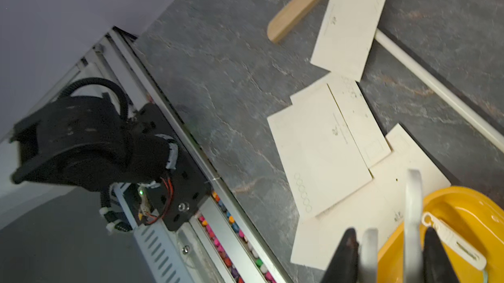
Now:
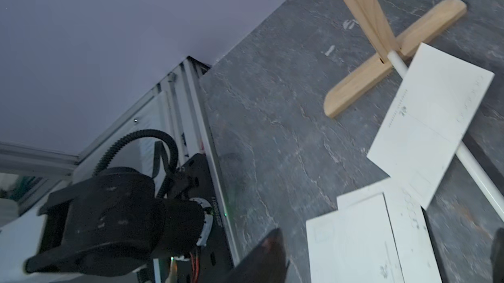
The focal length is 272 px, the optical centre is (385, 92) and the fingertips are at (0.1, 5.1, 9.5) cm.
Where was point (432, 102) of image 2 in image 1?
[353, 7]
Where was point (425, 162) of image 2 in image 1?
[354, 51]
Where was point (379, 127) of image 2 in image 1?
[316, 39]
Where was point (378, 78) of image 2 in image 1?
[310, 5]
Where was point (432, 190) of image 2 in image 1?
[362, 68]
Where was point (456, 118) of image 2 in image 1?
[371, 12]
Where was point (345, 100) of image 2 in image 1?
[285, 26]
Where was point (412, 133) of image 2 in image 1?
[342, 34]
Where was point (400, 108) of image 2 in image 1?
[331, 18]
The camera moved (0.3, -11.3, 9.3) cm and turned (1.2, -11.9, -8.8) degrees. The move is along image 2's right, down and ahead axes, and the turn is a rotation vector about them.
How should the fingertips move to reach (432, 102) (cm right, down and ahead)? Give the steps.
In image 1: (353, 7)
Lens distortion: small, but non-square pixels can throw off triangulation
Depth by eye ≈ 29.4 cm
Right of the camera = (x − centre x) × depth ÷ focal length = (432 − 385) × 29.4 ÷ 272 = 5.1 cm
Down from the camera = (y − centre y) × depth ÷ focal length = (102 − 92) × 29.4 ÷ 272 = 1.1 cm
Offset = (right, down, depth) − fingertips = (5.1, 1.1, 29.4) − (0.1, 5.1, 9.5) = (5.0, -4.0, 19.9) cm
Between the fingers? no
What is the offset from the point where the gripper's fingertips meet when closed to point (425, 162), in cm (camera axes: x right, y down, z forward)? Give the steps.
In image 1: (354, 51)
Lens distortion: small, but non-square pixels can throw off triangulation
Depth by eye ≈ 28.4 cm
Right of the camera ≈ 4.2 cm
Down from the camera ≈ 6.8 cm
Offset = (right, down, depth) − fingertips = (4.2, 6.8, 28.4) − (0.1, 5.1, 9.5) = (4.1, 1.7, 18.9) cm
Between the fingers? no
